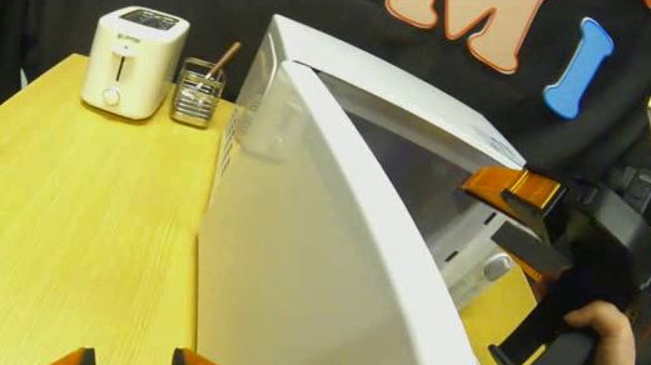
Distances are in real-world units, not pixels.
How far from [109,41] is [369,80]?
1.248ft

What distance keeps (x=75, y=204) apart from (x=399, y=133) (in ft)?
1.18

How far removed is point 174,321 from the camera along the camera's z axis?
33.6 centimetres

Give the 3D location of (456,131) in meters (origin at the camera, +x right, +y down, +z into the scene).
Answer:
(0.147, -0.058, 0.417)

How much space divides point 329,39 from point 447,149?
0.857 feet

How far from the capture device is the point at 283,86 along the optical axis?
32.6cm

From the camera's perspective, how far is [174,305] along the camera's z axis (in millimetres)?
350

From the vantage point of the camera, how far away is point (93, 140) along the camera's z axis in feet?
1.60

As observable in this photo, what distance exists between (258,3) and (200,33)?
0.475 feet

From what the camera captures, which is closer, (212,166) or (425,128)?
(425,128)

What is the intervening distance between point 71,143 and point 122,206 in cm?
14.7

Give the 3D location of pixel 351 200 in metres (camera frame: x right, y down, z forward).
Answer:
(0.013, 0.010, 0.200)

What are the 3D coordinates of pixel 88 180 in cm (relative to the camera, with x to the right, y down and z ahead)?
(-28.2, -0.3, 41.8)

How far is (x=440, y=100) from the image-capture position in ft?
1.75

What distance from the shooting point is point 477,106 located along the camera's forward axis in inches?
34.74

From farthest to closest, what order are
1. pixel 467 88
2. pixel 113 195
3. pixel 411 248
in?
pixel 467 88 > pixel 113 195 > pixel 411 248

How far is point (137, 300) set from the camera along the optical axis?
0.33 metres

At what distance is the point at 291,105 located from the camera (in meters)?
0.30

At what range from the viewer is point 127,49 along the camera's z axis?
498 mm

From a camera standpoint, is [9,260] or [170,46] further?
[170,46]

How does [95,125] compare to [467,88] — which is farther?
[467,88]

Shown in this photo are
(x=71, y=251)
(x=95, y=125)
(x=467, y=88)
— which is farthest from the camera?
(x=467, y=88)

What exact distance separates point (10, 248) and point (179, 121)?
43.3 centimetres
